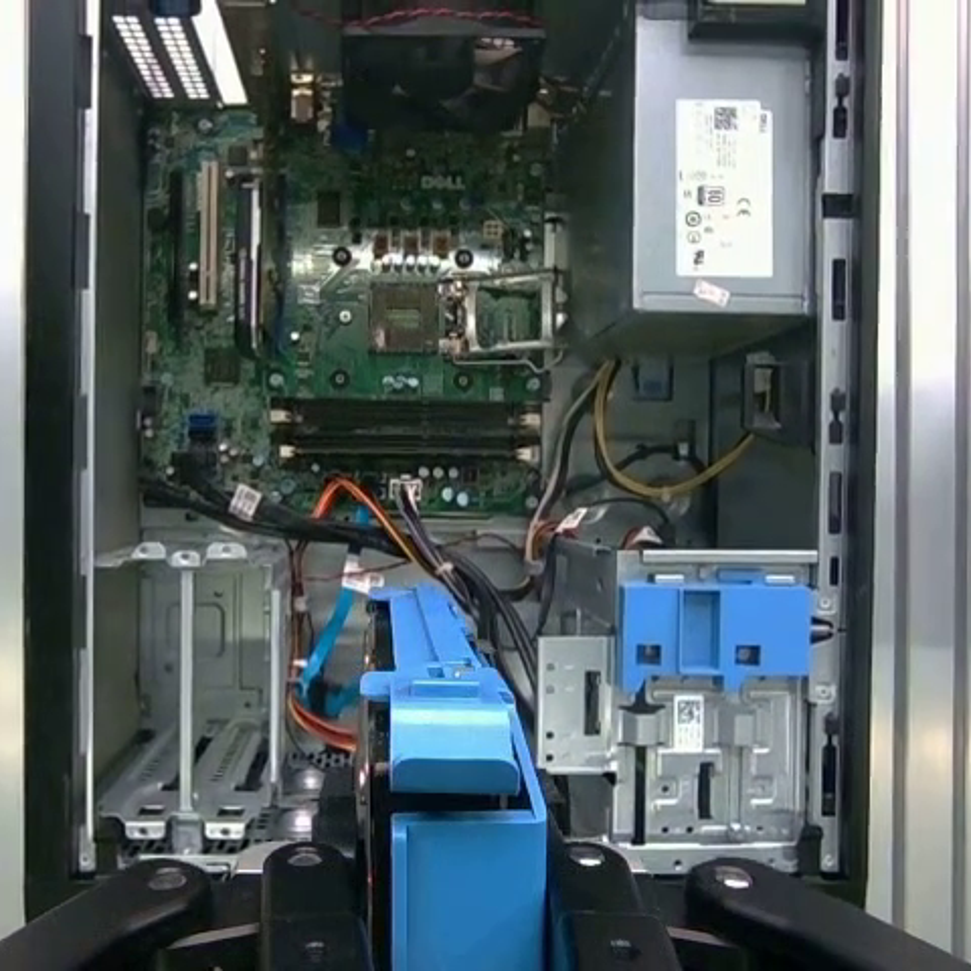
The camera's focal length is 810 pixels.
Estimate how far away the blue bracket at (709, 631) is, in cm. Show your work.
Actual span ≈ 8.2 cm
Edges: (619, 633), (809, 629)
Span in the image = √((809 − 619)² + (633 − 629)²) = 190 px
Depth = focal length × actual span / span in the image = 810 × 8.2 / 190 = 35.0 cm
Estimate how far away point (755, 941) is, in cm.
9.6
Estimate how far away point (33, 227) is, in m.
0.33
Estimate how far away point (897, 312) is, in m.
0.52
